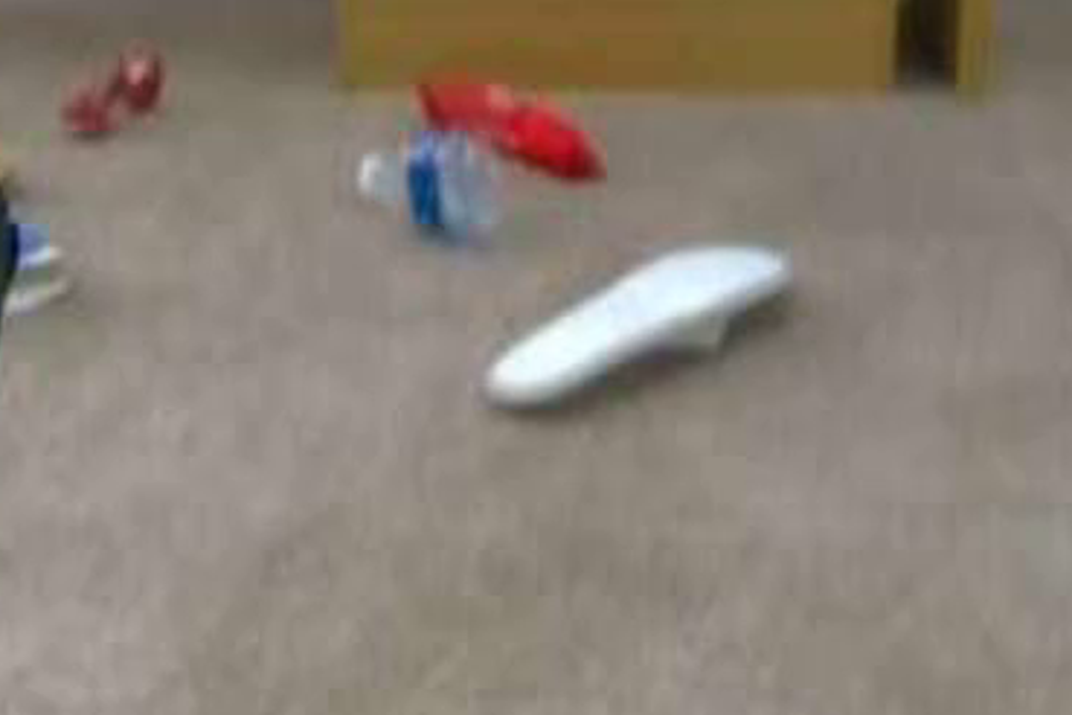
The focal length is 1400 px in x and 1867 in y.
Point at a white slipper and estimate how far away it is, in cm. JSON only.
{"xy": [675, 300], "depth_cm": 92.4}
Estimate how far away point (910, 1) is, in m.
1.54
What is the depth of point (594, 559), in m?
0.76
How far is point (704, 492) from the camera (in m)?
0.81
